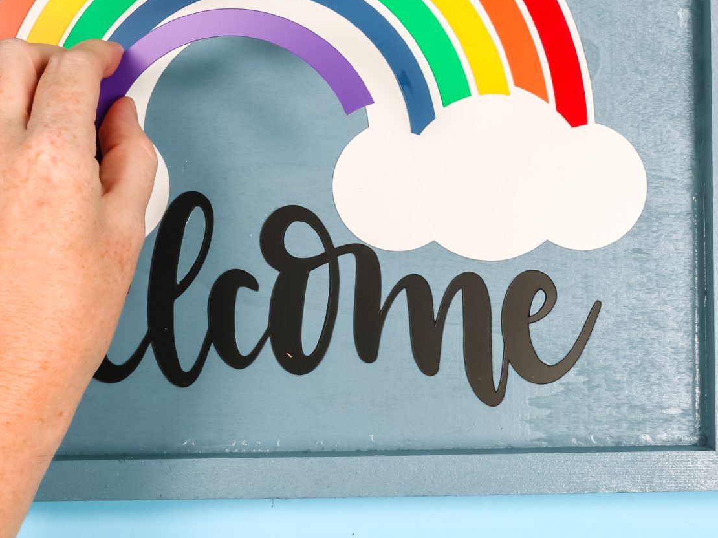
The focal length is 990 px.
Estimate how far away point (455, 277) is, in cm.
41.3
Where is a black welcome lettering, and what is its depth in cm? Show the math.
Position in the image: (363, 308)
Edge pixels: (149, 288), (587, 335)
Apparent size = sqrt((587 - 149)^2 + (335 - 288)^2) = 441 px
Actual size ≈ 18.3 cm
Depth = focal length * actual size / apparent size = 990 * 18.3 / 441 = 41.1 cm
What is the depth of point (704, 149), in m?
0.42
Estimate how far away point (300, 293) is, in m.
0.41
